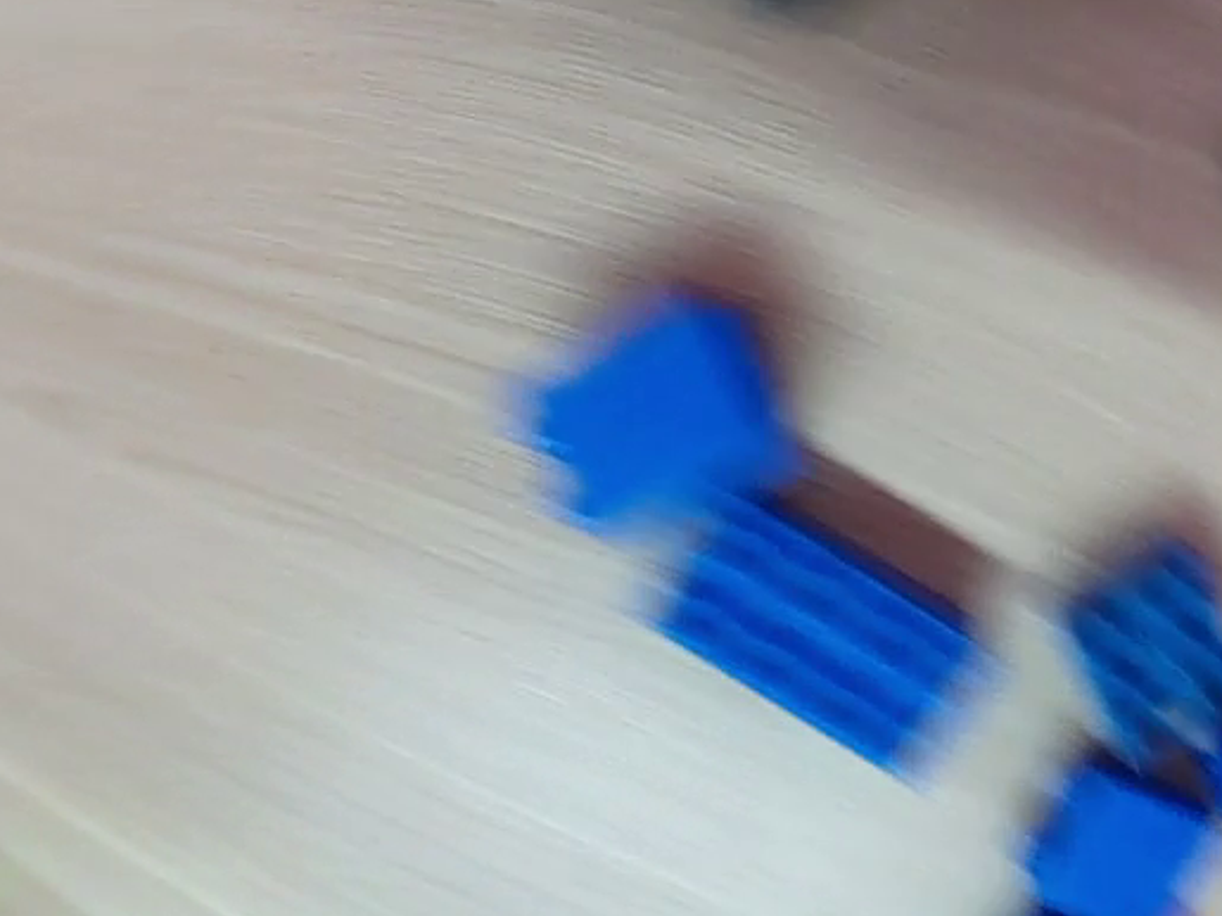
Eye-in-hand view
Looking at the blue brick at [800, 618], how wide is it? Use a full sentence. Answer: The blue brick at [800, 618] has a width of 3.3 centimeters.
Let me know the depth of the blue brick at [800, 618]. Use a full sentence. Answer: In this image, the depth of the blue brick at [800, 618] is roughly 18.1 centimeters.
